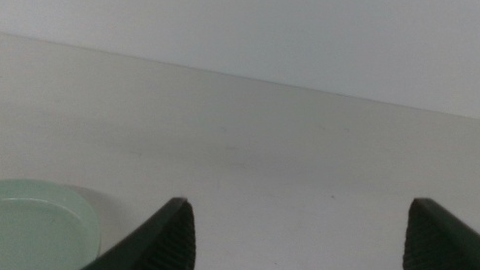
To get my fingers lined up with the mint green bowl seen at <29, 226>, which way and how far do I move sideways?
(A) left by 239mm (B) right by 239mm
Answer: A
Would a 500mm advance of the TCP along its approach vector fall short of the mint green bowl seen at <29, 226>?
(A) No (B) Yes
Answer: A
